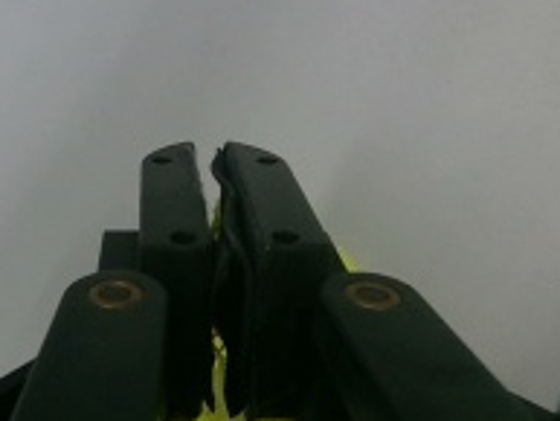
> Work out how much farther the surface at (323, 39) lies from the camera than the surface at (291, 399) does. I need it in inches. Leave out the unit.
2.3
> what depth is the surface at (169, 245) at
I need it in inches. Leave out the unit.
3.2
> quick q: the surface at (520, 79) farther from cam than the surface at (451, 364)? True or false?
true
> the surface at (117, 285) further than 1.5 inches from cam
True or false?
true
